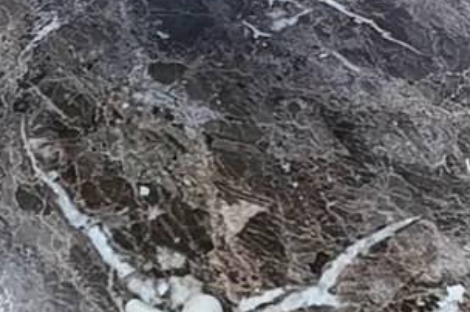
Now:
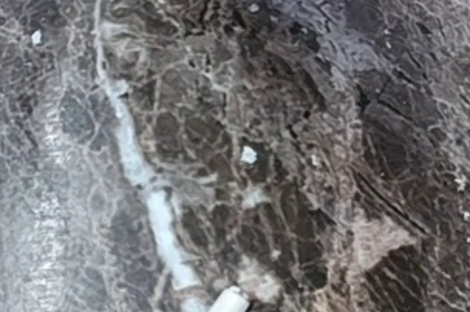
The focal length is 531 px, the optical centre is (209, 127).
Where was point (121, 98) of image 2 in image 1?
[54, 181]
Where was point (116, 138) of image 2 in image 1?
[58, 204]
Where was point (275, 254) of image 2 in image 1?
[177, 240]
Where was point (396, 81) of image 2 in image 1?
[228, 122]
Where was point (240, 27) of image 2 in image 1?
[119, 119]
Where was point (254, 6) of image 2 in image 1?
[125, 104]
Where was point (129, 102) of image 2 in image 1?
[60, 182]
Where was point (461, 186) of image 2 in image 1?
[287, 169]
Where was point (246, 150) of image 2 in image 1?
[142, 188]
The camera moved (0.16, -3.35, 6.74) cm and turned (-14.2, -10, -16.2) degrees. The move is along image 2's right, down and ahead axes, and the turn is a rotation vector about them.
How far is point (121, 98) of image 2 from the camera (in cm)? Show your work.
Same point in image 1: (54, 181)
Lens distortion: small
Without the rotation = (54, 181) rotated by (14.2, 10, 16.2) degrees = (158, 19)
Disparity in y = 19 − 98 = -79 px
Pixels from centre = 19 − 127 = -108 px
Depth = (focal length × move down − pixels from centre × move ahead) / disparity = (531 × (-3.35) − (-108) × 6.74) / (-79) = (-1778.85 − (-727.92)) / (-79) = -1050.93 / (-79) = 13.3 cm
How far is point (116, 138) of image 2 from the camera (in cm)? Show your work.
Same point in image 1: (58, 204)
Lens distortion: small
Without the rotation = (58, 204) rotated by (14.2, 10, 16.2) degrees = (157, 42)
Disparity in y = 42 − 138 = -96 px
Pixels from centre = 42 − 127 = -85 px
Depth = (focal length × move down − pixels from centre × move ahead) / disparity = (531 × (-3.35) − (-85) × 6.74) / (-96) = (-1778.85 − (-572.9)) / (-96) = -1205.95 / (-96) = 12.6 cm
